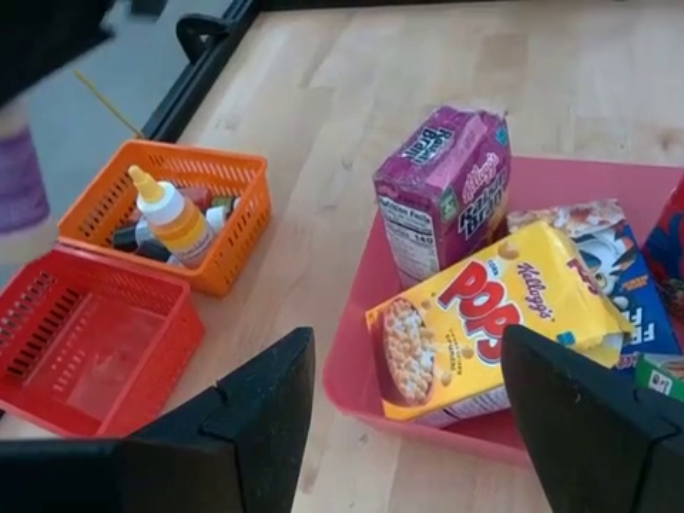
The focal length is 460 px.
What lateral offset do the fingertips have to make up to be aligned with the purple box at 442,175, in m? 0.029 meters to the right.
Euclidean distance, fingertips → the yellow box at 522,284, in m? Looks like 0.145 meters.
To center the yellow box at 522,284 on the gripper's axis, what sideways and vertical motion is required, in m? Go 0.071 meters to the right and 0.036 meters down.
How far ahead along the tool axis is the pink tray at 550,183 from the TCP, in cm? Approximately 21.2 centimeters.
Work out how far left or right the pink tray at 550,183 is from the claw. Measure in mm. About 115 millimeters to the right.
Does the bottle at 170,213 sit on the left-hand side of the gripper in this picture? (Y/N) Y
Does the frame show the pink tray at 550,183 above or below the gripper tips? The pink tray at 550,183 appears above the gripper tips in the frame.
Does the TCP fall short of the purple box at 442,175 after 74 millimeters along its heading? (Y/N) Y
